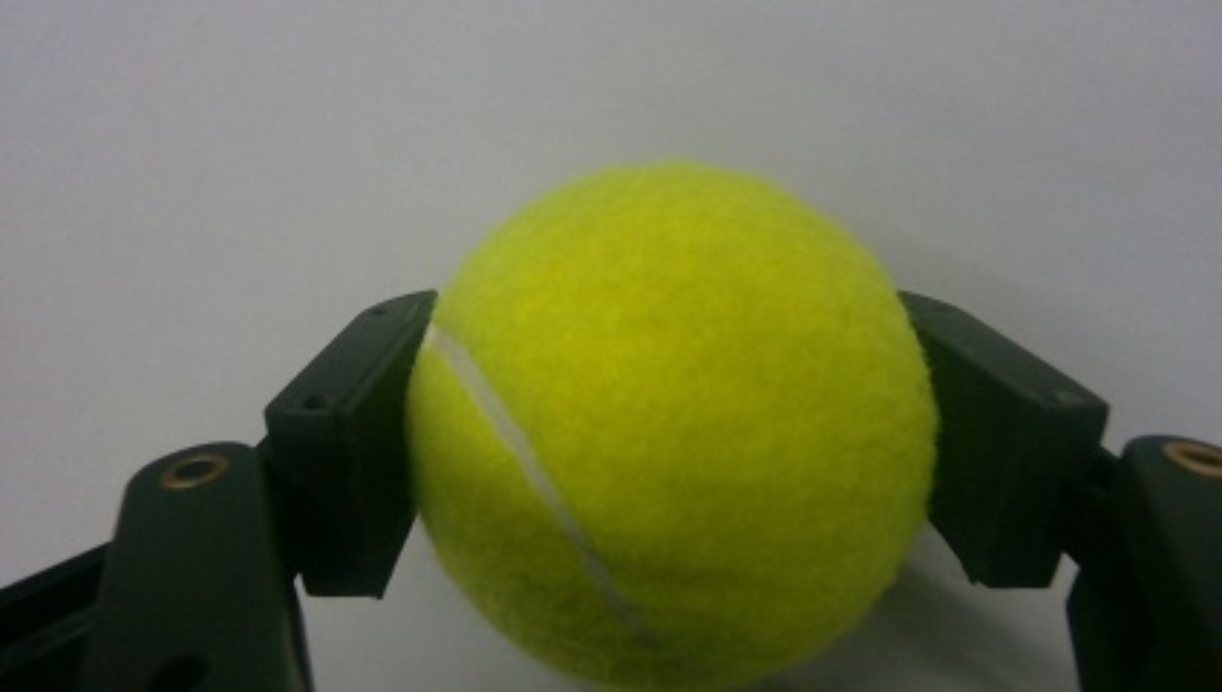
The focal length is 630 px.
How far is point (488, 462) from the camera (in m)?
0.068
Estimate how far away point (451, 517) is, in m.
0.072
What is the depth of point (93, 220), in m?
0.164
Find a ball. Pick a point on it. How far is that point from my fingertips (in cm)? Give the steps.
Where the fingertips would meet: pixel (659, 382), depth ≈ 11.2 cm
Ball: pixel (672, 416), depth ≈ 6.4 cm
Forward = object depth − fingertip depth = 6.4 − 11.2 = -4.8 cm
Right of the fingertips ≈ -0.2 cm
Down from the fingertips ≈ 0.1 cm
Total distance = √(forward² + right² + down²) = √((-4.8)² + (-0.2)² + 0.1²) = 4.8 cm
